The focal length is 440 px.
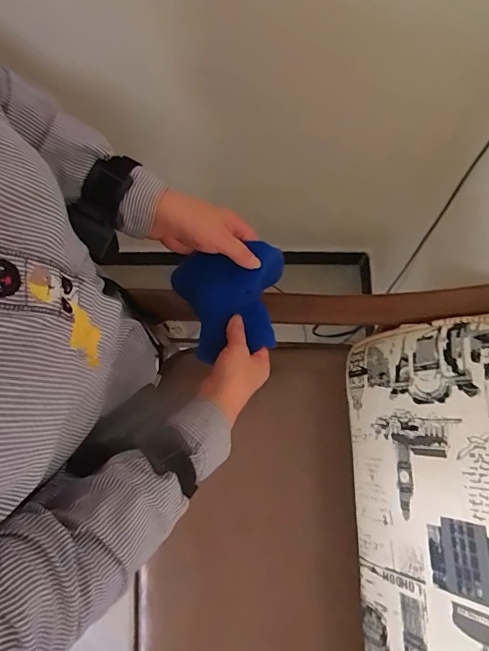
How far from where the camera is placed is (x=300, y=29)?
0.66 m

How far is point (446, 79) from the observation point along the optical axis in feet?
1.97

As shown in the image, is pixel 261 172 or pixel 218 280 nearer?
pixel 218 280

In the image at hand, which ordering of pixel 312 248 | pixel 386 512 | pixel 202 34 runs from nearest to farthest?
pixel 386 512, pixel 202 34, pixel 312 248

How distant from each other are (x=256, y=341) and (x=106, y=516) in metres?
0.25

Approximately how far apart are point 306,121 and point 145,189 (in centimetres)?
53.9

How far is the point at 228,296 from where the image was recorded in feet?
1.60

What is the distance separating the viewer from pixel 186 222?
426 mm

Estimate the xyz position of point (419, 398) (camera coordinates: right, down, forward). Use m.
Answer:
(0.240, 0.099, 0.600)

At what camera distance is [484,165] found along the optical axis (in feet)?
2.43

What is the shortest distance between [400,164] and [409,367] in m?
0.42

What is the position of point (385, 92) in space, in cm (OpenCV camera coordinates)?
(22.0, -36.4, 68.4)

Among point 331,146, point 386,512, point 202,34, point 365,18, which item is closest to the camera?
point 365,18

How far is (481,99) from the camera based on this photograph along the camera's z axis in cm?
59.6

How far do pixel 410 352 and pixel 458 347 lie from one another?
7.5 cm

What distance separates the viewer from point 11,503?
9.99 inches

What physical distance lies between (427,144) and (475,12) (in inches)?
11.22

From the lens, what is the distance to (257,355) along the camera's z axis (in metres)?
0.48

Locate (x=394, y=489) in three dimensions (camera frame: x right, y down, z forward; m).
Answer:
(0.213, 0.233, 0.624)

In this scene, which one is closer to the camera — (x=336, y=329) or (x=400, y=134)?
(x=400, y=134)

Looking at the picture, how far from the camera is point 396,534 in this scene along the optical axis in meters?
0.62

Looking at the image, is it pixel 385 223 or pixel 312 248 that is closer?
pixel 385 223

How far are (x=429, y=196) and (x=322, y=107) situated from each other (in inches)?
10.52
